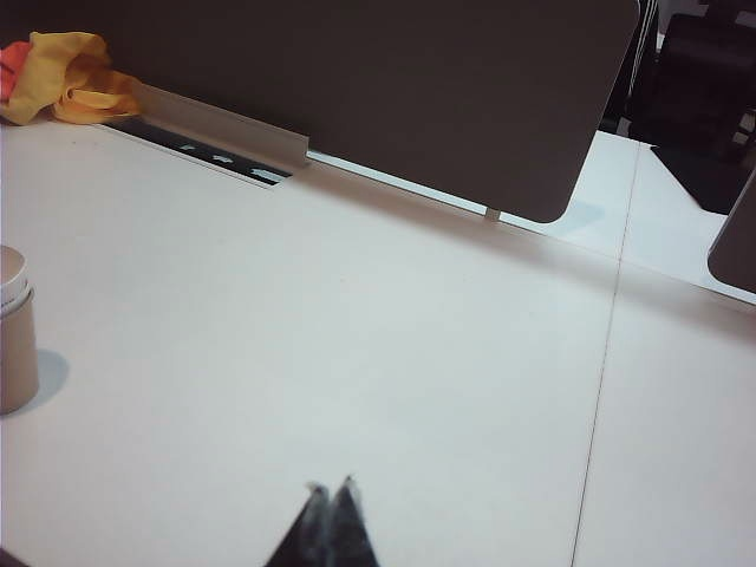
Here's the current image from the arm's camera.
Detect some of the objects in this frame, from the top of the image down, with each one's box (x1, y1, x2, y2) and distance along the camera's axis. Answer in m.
1. dark gray desk divider: [0, 0, 638, 222], 0.756 m
2. black office chair: [630, 0, 756, 163], 2.597 m
3. yellow cloth: [0, 32, 139, 125], 0.919 m
4. red cloth: [0, 41, 32, 102], 0.885 m
5. brown paper cup: [0, 292, 39, 415], 0.413 m

